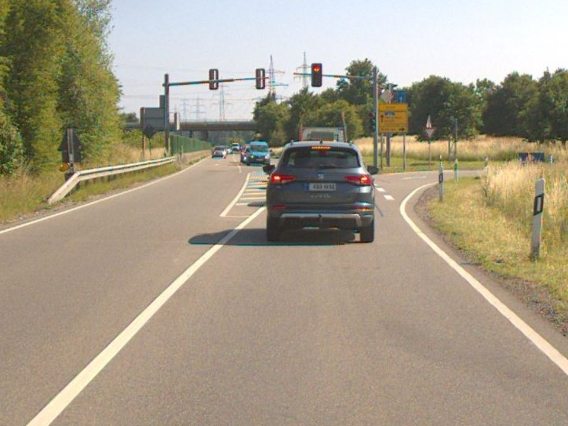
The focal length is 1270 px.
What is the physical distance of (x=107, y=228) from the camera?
79.3ft

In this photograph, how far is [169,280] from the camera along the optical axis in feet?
47.2

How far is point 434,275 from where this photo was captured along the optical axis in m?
15.1

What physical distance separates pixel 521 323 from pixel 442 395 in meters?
3.39

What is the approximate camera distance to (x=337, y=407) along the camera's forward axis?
7519 millimetres

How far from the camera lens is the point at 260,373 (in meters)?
8.72

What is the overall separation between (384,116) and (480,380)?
2688 inches

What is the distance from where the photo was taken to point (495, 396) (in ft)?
25.6

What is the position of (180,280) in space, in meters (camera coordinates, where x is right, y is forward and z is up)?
(-1.16, 14.43, -0.73)

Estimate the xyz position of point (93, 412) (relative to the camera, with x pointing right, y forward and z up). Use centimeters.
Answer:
(-110, 742, -109)

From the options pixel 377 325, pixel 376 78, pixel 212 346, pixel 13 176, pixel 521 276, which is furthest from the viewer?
pixel 376 78

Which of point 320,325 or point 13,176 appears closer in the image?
point 320,325

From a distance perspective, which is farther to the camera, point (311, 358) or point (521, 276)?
point (521, 276)

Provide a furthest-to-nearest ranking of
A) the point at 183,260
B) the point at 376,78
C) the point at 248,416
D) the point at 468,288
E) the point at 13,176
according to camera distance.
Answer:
1. the point at 376,78
2. the point at 13,176
3. the point at 183,260
4. the point at 468,288
5. the point at 248,416

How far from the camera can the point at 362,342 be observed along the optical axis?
1002 cm

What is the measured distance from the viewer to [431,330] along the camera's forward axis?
10.7 metres

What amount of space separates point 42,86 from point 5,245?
87.1 feet

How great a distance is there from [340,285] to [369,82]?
62.5 meters

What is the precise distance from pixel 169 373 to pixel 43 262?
28.0 ft

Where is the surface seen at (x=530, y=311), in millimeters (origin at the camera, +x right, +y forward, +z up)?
(2326, 11898, -878)

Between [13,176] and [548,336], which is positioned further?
[13,176]

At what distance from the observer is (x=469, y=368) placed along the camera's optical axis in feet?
29.0

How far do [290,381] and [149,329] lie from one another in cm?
259
